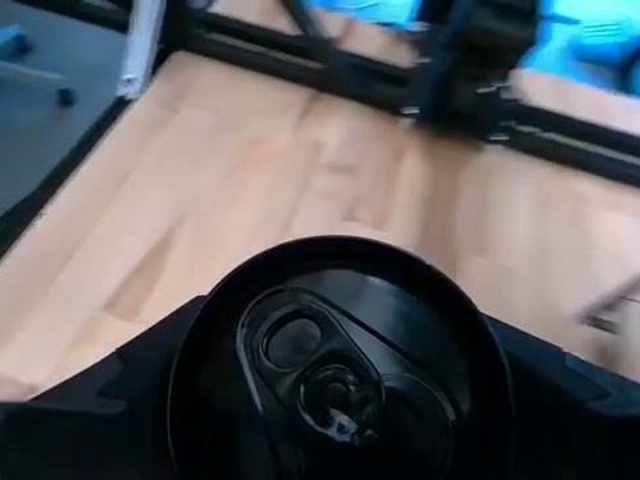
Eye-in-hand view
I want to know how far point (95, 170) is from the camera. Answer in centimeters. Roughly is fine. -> 43cm
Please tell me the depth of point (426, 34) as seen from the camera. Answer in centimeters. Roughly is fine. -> 59cm
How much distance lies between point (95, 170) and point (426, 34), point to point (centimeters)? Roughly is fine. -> 46cm
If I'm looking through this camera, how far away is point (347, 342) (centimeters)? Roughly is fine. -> 8cm
